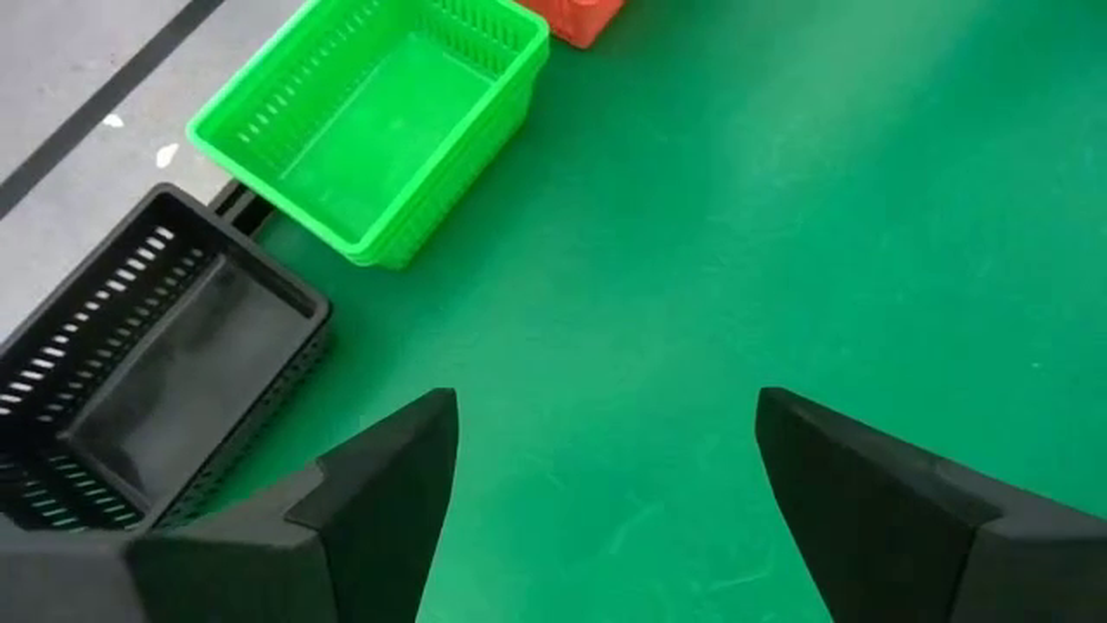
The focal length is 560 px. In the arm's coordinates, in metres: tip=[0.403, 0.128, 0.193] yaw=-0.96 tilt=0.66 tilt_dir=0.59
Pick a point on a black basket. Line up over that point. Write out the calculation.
Black basket: at (156, 381)
Where the gripper would land: (573, 464)
Error right in the image ≈ -0.228 m
Error up in the image ≈ 0.042 m
Image right, in the arm's axes = (cos(yaw), sin(yaw)) = (cos(-0.96), sin(-0.96)) = (0.574, -0.819)
Image up, in the arm's axes = (-sin(yaw), cos(yaw)) = (0.819, 0.574)
Move = error right * image right + error up * image up = -0.228 * (0.574, -0.819) + 0.042 * (0.819, 0.574) = (-0.096, 0.211) m
Target = tip + move = (0.403, 0.128) + (-0.096, 0.211) = (0.307, 0.339) m
Length of the move = sqrt((-0.096)^2 + 0.211^2) = 0.232 m
Lined up to begin with (within 0.02 m)? 0.232 >= 0.02, so no
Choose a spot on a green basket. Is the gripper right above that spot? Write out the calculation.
Green basket: at (374, 120)
Where the gripper would land: (573, 464)
Error right in the image ≈ -0.118 m
Error up in the image ≈ 0.197 m
Image right, in the arm's axes = (cos(yaw), sin(yaw)) = (cos(-0.96), sin(-0.96)) = (0.574, -0.819)
Image up, in the arm's axes = (-sin(yaw), cos(yaw)) = (0.819, 0.574)
Move = error right * image right + error up * image up = -0.118 * (0.574, -0.819) + 0.197 * (0.819, 0.574) = (0.094, 0.210) m
Target = tip + move = (0.403, 0.128) + (0.094, 0.210) = (0.497, 0.338) m
Length of the move = sqrt(0.094^2 + 0.210^2) = 0.230 m
Lined up (within 0.02 m)? 0.230 >= 0.02, so no
